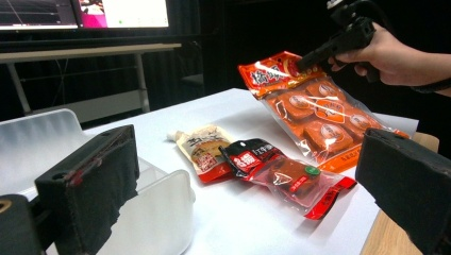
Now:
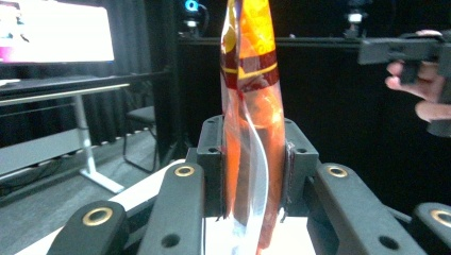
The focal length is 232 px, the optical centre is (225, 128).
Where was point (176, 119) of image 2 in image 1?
[222, 80]
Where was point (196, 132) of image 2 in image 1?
hidden
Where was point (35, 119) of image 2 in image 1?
[106, 80]
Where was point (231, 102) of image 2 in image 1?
moved
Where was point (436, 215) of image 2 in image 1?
on the gripper
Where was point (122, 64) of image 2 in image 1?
[177, 34]
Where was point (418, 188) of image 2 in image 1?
out of view
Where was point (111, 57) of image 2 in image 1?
[166, 24]
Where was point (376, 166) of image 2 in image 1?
[433, 124]
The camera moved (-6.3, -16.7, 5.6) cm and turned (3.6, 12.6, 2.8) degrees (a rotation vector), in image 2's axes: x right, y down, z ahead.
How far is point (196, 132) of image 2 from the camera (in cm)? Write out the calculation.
In image 1: hidden, so can't triangulate
Estimated depth ≈ 157.8 cm
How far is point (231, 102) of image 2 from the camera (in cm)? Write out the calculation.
In image 1: it moved, so can't triangulate
Estimated depth ≈ 7.4 cm
